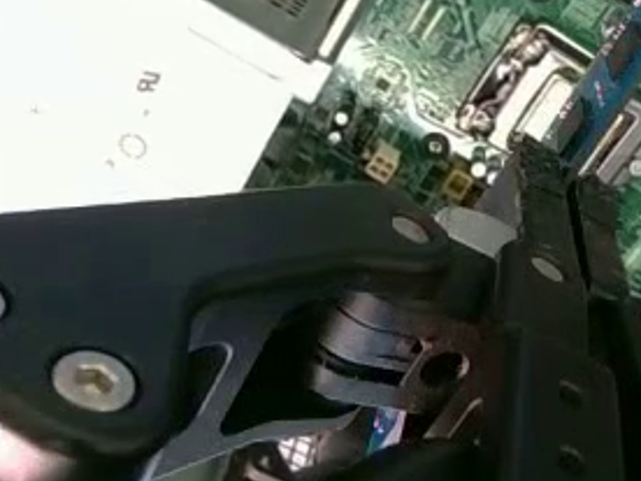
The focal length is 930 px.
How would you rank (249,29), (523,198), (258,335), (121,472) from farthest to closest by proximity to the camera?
(249,29) → (523,198) → (258,335) → (121,472)

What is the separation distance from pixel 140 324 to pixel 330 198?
1.47 inches

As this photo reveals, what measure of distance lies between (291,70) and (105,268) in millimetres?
129

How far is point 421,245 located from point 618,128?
0.832 feet

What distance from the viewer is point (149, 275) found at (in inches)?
3.56

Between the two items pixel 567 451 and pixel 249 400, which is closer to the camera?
pixel 567 451

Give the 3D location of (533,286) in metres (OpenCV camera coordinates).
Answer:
(0.027, 0.006, 0.116)

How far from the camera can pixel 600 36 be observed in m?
0.331

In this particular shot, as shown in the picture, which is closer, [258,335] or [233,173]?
[258,335]

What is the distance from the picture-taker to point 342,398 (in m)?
0.110

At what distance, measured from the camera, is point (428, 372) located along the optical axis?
0.114 m

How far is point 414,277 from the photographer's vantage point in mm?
110

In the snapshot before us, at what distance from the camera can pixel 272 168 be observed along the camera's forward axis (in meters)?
0.387

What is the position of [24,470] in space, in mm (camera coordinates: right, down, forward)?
(-22, 17, 72)

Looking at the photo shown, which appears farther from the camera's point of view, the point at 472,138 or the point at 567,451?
the point at 472,138

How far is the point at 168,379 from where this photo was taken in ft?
0.260

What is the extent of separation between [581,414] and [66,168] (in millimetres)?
172

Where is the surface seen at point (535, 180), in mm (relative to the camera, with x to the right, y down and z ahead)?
(37, -10, 155)

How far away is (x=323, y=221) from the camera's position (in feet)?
0.360

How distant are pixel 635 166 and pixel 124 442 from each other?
1.026ft

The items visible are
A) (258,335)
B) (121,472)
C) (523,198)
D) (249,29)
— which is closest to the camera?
(121,472)

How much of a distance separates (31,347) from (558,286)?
6.9cm

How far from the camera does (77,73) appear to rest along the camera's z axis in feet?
0.722
